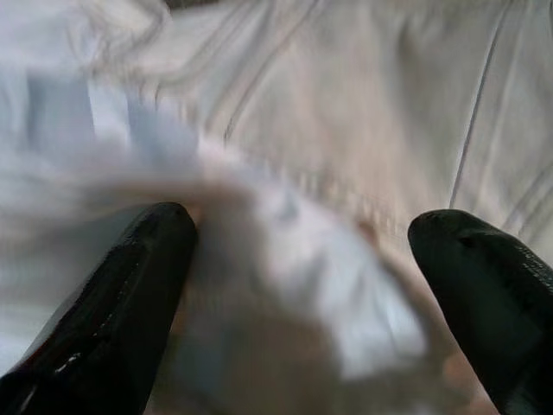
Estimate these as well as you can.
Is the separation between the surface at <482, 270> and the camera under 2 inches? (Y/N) N.
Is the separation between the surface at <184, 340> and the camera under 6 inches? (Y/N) Y.
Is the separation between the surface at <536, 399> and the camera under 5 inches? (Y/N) Y.
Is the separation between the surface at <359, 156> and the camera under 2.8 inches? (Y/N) N.
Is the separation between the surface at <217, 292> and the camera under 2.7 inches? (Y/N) N.
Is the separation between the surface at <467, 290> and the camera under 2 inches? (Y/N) N.
